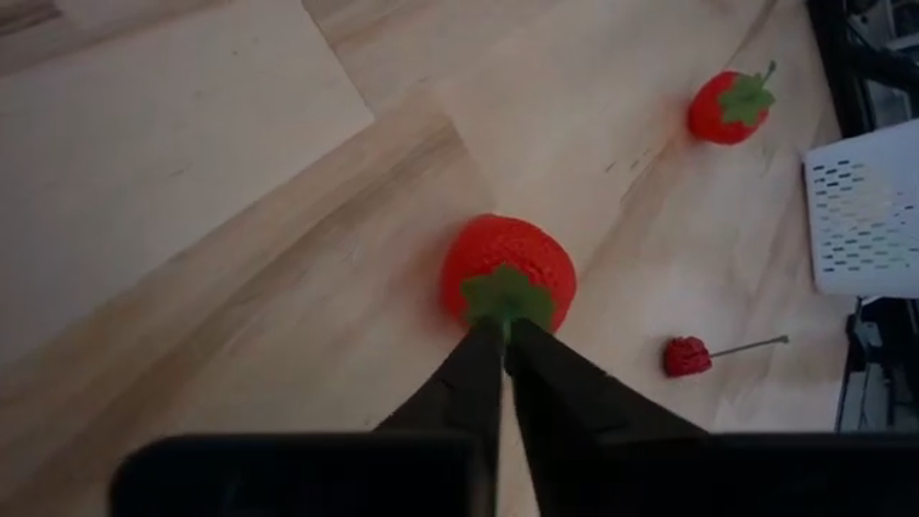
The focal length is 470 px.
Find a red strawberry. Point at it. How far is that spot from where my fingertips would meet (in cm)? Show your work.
Where the fingertips would meet: at (505, 344), depth ~ 11.0 cm
Red strawberry: at (728, 109), depth ~ 25.0 cm
Forward = object depth - fingertip depth = 25.0 - 11.0 = 14.0 cm
Right of the fingertips ~ 13.4 cm
Down from the fingertips ~ -10.2 cm
Straight-line distance = sqrt(forward**2 + right**2 + down**2) = sqrt(14.0**2 + 13.4**2 + (-10.2)**2) = 21.9 cm
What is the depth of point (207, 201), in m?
0.110
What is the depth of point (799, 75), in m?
0.431
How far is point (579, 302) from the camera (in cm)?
19.5
